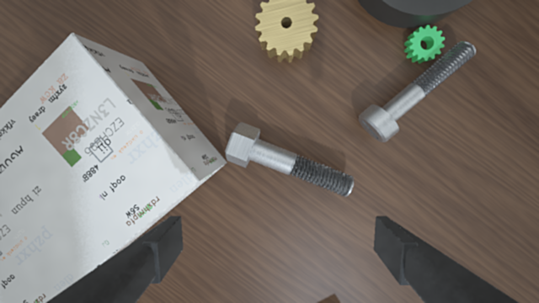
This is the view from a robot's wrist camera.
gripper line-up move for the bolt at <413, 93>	10.6 centimetres to the right, 7.6 centimetres up
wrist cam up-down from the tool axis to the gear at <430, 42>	11.8 centimetres up
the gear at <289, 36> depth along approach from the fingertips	8.3 centimetres
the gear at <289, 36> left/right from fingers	1.0 centimetres to the right
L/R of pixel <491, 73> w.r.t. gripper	Right
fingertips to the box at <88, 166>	13.1 centimetres
